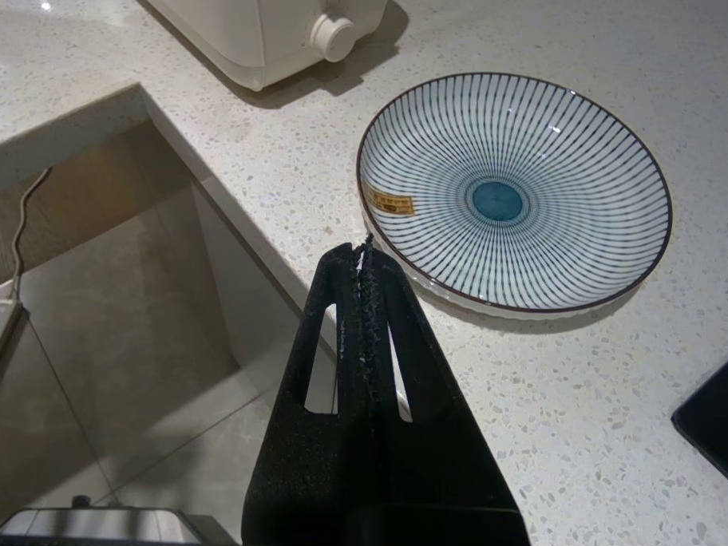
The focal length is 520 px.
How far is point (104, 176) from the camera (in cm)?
147.7
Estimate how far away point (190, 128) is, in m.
0.374
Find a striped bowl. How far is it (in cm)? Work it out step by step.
Location: (512, 186)
Edge pixels: (361, 195), (669, 195)
Size in pixels = 669 - 361 = 308 px
True size ≈ 18.3 cm
Depth = focal length * true size / size in pixels = 520 * 18.3 / 308 = 30.9 cm
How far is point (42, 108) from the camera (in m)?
0.385
